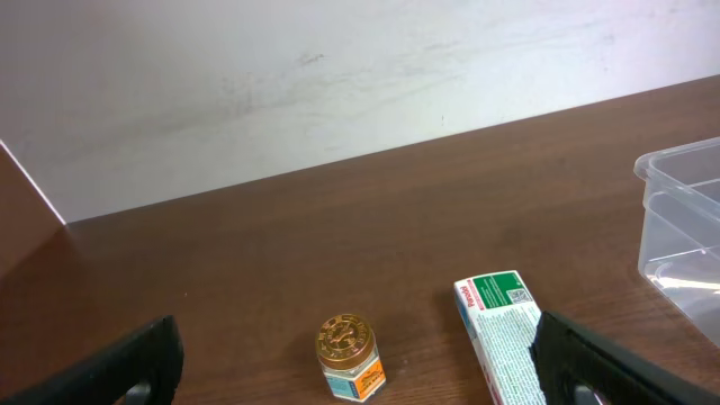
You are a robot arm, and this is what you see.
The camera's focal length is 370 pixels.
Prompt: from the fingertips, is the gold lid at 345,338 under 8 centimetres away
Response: Nope

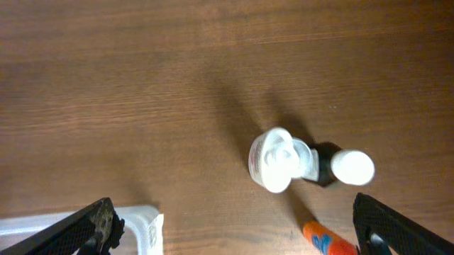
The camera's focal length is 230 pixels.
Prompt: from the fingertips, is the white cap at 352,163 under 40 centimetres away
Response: Yep

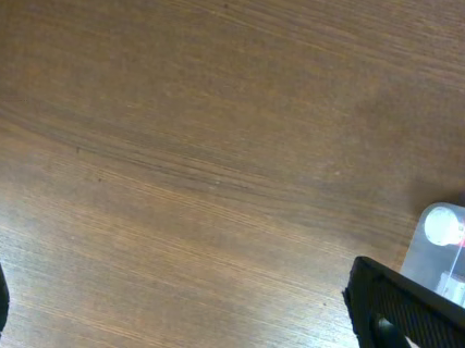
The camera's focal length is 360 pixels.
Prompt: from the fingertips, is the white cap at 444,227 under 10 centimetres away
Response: Nope

